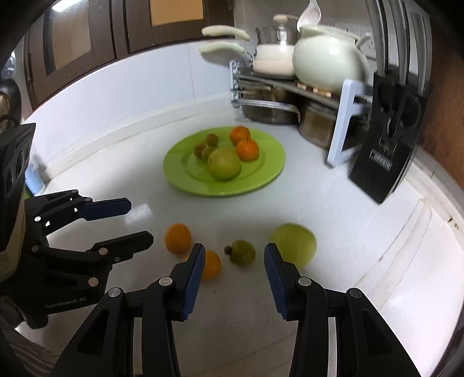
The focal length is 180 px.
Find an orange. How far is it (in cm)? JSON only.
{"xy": [177, 237], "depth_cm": 18.4}
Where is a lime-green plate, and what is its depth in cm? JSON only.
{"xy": [186, 172], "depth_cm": 29.2}
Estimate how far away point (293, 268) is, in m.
0.089
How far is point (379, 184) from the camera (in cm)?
21.7
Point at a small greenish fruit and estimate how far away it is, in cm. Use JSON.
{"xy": [297, 245], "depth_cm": 15.2}
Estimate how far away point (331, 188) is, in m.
0.262
